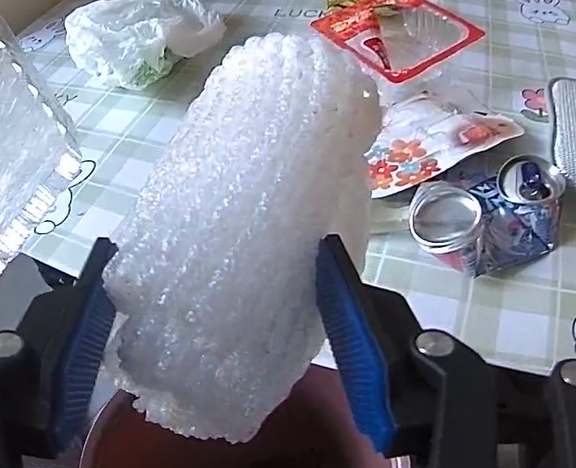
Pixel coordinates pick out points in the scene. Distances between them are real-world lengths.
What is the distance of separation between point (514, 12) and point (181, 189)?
1.980ft

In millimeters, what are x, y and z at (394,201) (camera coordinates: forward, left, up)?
(370, -80, 22)

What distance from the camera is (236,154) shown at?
0.13m

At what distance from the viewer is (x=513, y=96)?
454 mm

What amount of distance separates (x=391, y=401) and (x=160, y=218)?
0.236 feet

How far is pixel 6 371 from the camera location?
0.231ft

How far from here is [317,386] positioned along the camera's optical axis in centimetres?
46.1

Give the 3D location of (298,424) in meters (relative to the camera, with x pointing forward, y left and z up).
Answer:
(0.553, -0.018, -0.223)

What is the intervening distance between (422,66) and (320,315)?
1.189ft

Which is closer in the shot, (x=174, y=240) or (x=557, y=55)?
(x=174, y=240)

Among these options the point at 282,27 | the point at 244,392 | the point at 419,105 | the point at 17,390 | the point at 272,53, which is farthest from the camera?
the point at 282,27

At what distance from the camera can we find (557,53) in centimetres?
49.5

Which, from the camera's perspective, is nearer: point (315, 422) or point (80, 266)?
point (80, 266)

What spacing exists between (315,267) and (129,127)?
1.308ft

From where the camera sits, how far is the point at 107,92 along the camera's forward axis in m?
0.52

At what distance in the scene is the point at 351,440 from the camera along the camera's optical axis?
488 mm

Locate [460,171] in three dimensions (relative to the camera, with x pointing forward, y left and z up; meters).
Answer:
(0.394, -0.143, 0.046)

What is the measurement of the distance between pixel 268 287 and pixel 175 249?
2.4 centimetres

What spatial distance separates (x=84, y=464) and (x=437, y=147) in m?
0.39

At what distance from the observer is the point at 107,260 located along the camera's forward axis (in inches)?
4.45

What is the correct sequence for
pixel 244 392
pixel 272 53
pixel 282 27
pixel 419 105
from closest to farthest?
1. pixel 244 392
2. pixel 272 53
3. pixel 419 105
4. pixel 282 27

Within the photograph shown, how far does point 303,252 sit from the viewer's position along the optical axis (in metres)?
0.12

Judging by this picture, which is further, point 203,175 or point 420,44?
point 420,44
